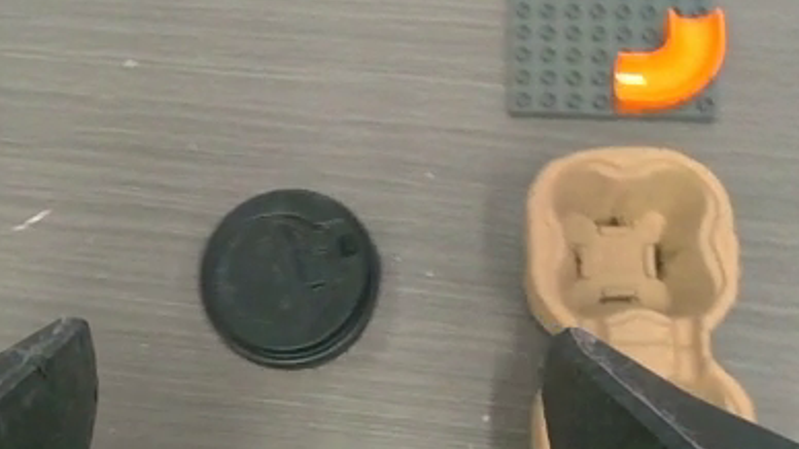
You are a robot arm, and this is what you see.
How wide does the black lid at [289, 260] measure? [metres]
0.086 meters

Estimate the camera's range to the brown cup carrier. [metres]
0.506 meters

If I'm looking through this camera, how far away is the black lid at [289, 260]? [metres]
0.432 meters

